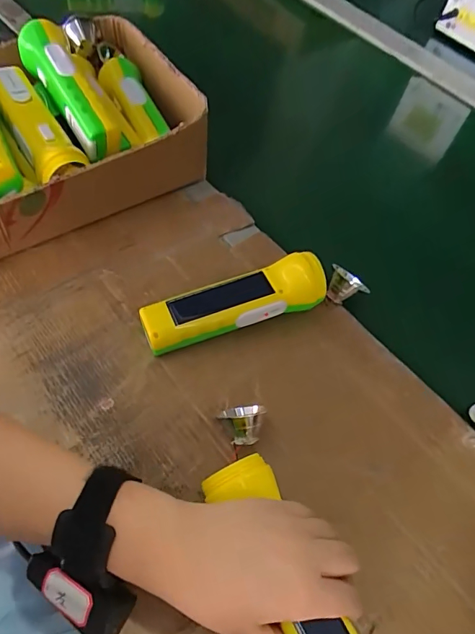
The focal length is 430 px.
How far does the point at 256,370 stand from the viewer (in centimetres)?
38.7

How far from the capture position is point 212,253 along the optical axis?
1.522 ft

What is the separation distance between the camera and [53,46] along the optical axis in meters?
0.45

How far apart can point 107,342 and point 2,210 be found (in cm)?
14.6

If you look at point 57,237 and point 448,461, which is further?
point 57,237

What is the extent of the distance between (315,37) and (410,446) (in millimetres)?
812

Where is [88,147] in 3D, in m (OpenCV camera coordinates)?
(-0.149, -0.158, 0.428)

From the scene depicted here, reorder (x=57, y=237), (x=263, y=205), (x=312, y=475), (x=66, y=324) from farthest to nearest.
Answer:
(x=263, y=205) > (x=57, y=237) > (x=66, y=324) > (x=312, y=475)

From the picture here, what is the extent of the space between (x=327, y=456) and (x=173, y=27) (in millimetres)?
874

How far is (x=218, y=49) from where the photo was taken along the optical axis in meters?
1.04

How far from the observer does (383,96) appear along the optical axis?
1344mm

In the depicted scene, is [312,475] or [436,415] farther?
[436,415]

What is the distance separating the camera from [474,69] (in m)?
0.78

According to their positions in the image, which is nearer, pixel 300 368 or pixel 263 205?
pixel 300 368

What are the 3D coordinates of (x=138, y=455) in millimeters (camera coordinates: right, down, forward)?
(-83, 116, 331)

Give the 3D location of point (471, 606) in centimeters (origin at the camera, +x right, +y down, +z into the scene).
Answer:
(16.3, 20.9, 30.2)

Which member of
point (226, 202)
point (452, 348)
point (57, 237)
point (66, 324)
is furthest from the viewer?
point (452, 348)

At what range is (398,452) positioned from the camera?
0.37 m

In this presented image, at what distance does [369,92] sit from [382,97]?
0.130 ft

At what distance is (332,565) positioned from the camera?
0.24 metres

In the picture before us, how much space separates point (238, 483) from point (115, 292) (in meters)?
0.23

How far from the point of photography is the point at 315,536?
25.4 cm

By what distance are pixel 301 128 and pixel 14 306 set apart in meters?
1.21
